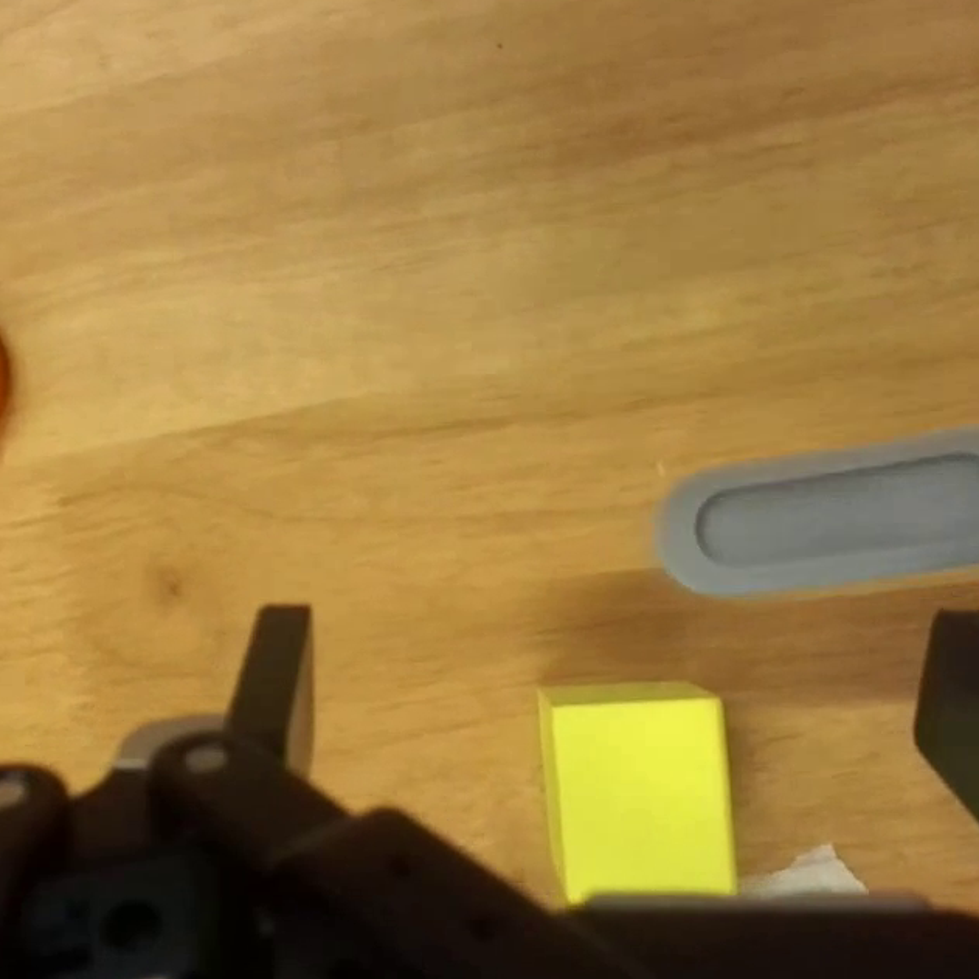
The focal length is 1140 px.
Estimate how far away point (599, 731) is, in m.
0.194
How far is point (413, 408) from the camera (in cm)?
23.2
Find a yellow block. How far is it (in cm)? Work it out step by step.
Position in the image: (635, 737)
Edges: (546, 796), (727, 785)
Apparent span = √((727 - 546)² + (796 - 785)²) = 181 px
Physical span ≈ 3.1 cm
Distance from the camera = focal length · physical span / apparent span = 1140 · 3.1 / 181 = 19.5 cm
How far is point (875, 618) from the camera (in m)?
0.212
